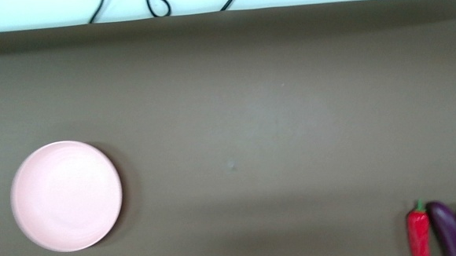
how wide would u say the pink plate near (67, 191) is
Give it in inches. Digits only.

8.0

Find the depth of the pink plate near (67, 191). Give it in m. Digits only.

0.565

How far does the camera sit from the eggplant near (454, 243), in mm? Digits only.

511

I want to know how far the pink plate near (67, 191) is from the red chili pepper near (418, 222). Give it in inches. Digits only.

25.0

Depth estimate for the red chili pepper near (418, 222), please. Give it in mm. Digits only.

518

